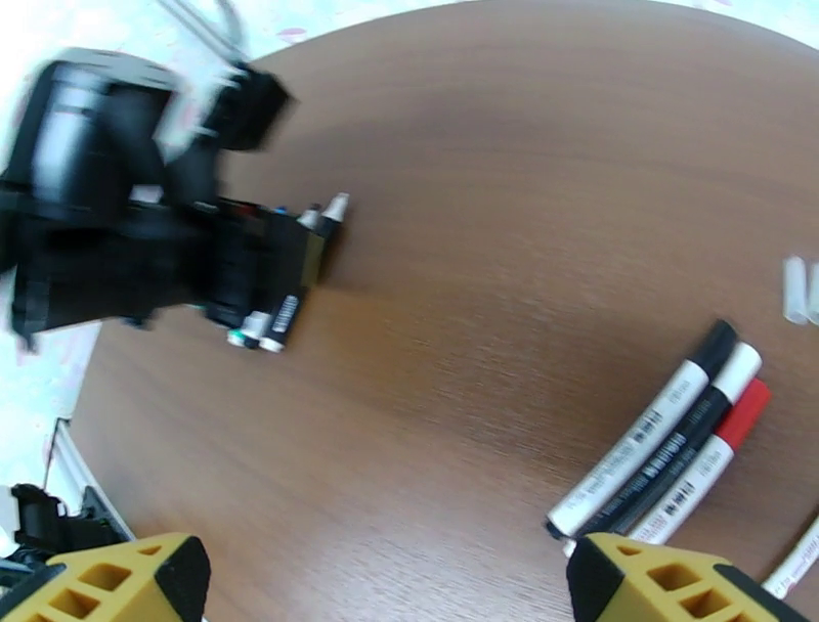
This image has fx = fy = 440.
Which direction in the picture, right or left, would the red cap at (x=746, y=411) travel if it were pushed directly toward the gripper?
A. right B. left
B
Swiping the black cap at (x=715, y=348) away from the gripper: right or left, from the camera's view?
A. right B. left
A
Nudging the black cap at (x=715, y=348) sideways with fingers on its right side in the camera's view: away from the gripper or toward the gripper?
A. toward the gripper B. away from the gripper
A
If the camera turned away from the red cap at (x=746, y=411) by mistake, from which edge of the view would the red cap at (x=746, y=411) leave, left or right?
A. left B. right
B
